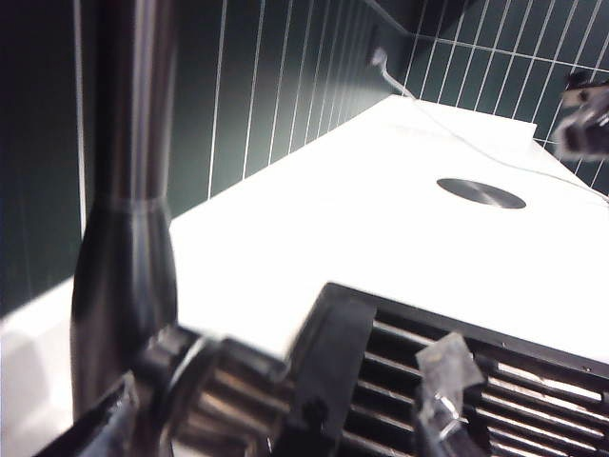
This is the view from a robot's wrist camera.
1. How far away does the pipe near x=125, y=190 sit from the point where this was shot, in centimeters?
14.9 cm
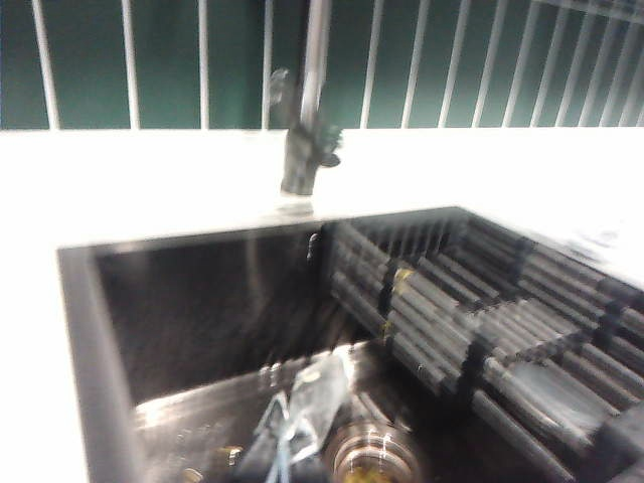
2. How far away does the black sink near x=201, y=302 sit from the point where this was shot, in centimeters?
47.3 cm
